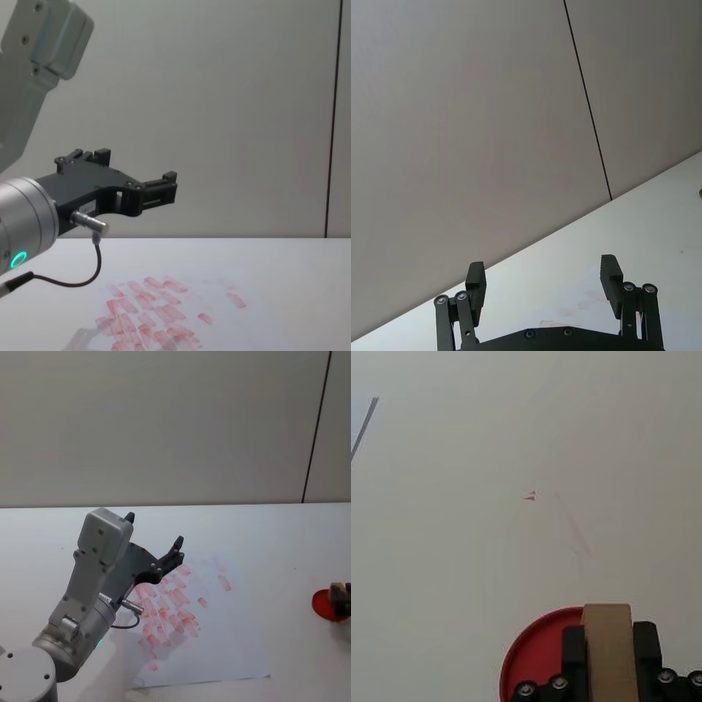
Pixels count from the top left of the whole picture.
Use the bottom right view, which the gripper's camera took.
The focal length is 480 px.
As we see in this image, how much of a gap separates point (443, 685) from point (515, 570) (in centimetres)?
6.6

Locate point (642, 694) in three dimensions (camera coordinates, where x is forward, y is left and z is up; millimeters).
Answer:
(149, -37, -54)

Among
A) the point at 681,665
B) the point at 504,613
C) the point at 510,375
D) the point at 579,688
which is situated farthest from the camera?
the point at 510,375

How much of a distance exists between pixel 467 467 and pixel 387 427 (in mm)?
55

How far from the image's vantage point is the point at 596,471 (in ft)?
0.88

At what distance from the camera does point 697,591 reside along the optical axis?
23.8 cm

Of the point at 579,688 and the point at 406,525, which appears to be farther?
the point at 406,525

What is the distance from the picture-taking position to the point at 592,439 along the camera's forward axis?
0.28 meters

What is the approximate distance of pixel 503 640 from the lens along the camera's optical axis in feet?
0.79

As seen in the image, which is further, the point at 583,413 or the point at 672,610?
the point at 583,413

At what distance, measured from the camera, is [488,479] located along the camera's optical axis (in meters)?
0.28

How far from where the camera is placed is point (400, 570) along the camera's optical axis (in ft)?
0.85

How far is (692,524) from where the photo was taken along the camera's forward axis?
0.827 feet

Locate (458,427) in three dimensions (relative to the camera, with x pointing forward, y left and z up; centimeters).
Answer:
(28.7, 3.9, 5.8)

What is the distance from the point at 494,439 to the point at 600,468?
64 millimetres

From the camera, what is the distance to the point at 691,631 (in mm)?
229

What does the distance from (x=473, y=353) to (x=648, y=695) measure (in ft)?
0.79
